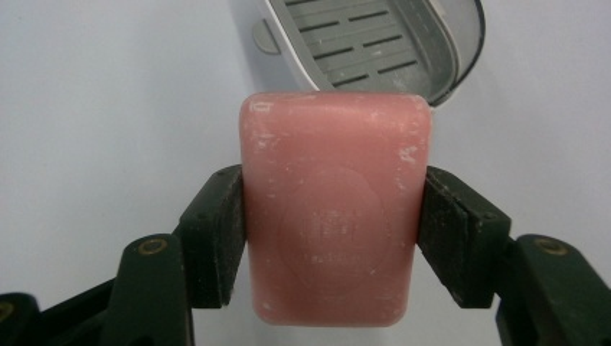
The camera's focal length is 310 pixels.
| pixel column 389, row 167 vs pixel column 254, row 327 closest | pixel column 389, row 167 |
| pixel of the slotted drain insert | column 373, row 43 |
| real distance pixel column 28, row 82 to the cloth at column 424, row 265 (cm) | Not in this picture |
